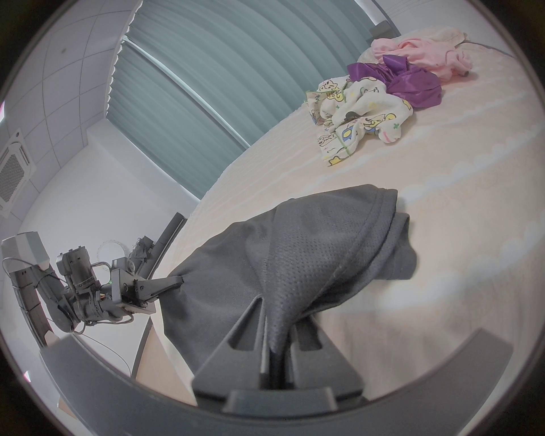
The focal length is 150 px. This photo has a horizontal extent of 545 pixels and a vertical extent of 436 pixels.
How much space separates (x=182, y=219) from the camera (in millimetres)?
2289

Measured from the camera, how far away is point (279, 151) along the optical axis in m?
0.45

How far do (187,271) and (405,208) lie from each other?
0.27 metres

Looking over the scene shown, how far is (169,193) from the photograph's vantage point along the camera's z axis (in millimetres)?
2208

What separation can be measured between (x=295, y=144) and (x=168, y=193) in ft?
8.52

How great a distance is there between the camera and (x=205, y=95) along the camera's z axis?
3.994 feet

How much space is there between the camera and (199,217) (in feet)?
2.44

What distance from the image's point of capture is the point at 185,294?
17.0 centimetres

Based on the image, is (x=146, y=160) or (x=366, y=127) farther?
(x=146, y=160)

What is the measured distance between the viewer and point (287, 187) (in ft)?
0.83

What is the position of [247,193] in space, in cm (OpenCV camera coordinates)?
(-6.6, -6.8, 39.5)

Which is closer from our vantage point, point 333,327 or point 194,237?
point 333,327

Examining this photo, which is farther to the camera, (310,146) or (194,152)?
(194,152)

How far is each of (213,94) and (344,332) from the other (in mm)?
1903

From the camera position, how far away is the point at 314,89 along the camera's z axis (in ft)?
3.40

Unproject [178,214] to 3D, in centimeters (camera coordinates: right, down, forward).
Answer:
(-159.9, -7.5, 226.4)

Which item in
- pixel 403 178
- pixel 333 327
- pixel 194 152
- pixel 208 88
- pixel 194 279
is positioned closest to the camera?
pixel 333 327

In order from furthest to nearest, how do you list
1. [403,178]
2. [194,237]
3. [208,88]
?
[208,88] → [194,237] → [403,178]

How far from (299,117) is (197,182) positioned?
2.11 meters

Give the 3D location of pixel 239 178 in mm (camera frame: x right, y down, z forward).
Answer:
(-143, -173, 620)

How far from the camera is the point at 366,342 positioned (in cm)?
6.2

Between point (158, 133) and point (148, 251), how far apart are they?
1730 mm

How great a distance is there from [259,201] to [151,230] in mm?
2705
